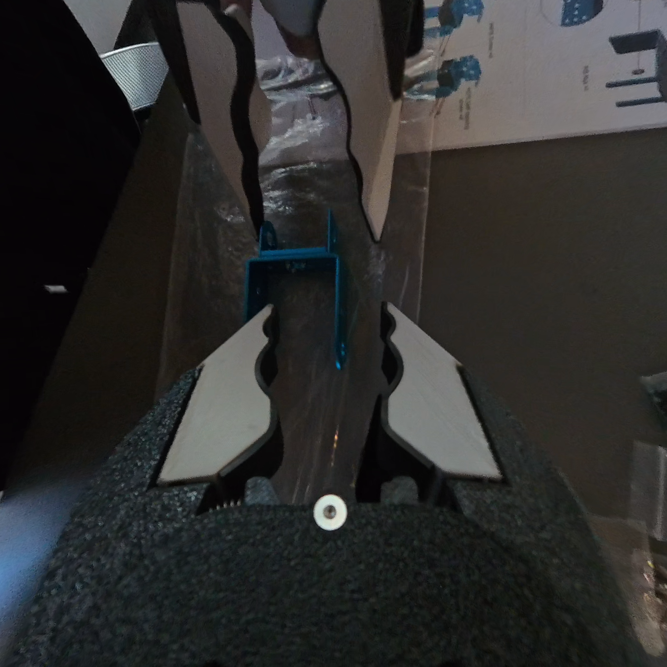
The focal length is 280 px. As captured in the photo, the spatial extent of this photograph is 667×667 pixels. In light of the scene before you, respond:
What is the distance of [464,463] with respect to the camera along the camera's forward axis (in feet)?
0.209

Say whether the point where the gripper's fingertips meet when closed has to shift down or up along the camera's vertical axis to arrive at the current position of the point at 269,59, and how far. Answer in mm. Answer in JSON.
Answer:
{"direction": "up", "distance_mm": 179}

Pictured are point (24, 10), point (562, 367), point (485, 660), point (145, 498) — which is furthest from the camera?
point (24, 10)

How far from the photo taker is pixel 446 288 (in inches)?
6.51

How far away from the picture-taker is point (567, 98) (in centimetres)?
15.6

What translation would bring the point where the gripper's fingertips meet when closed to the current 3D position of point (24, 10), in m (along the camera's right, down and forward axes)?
(-0.197, -0.192, 0.027)

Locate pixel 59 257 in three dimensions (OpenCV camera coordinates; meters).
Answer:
(-0.205, -0.057, 0.210)

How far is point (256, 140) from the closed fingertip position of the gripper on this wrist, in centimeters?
11.0

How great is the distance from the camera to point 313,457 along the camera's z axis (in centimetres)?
17.6

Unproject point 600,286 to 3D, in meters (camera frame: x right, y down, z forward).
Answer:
(0.141, -0.025, 0.148)

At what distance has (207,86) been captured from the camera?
0.129 metres

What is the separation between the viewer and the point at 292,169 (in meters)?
0.191

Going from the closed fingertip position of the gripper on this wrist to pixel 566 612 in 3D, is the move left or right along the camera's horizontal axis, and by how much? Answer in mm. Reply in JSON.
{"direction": "right", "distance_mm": 35}

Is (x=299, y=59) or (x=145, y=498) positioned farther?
(x=299, y=59)

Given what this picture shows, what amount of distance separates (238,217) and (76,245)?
0.133 m

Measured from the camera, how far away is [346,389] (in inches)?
6.86

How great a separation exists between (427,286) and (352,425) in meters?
0.095

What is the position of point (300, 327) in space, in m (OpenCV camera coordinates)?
(-0.021, -0.004, 0.183)

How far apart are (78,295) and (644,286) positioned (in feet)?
1.227

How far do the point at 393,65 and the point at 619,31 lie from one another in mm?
150

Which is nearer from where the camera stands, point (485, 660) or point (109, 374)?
point (485, 660)

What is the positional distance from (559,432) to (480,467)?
123mm

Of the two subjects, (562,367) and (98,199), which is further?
(98,199)

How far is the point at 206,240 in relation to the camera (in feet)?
0.663

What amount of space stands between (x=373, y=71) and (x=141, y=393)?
23.6 cm

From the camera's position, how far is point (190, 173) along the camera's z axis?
0.208m

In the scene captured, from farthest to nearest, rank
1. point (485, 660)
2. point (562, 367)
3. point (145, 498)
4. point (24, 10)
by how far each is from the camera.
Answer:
point (24, 10)
point (562, 367)
point (145, 498)
point (485, 660)
